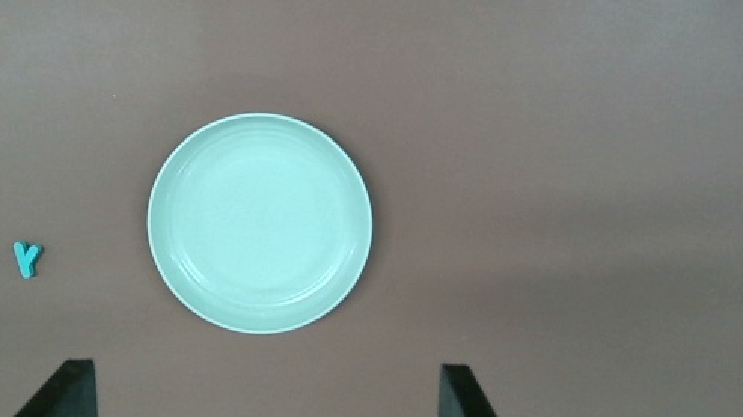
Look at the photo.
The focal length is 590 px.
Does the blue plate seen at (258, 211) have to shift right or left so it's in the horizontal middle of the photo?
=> Right.
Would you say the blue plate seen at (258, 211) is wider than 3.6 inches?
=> Yes.
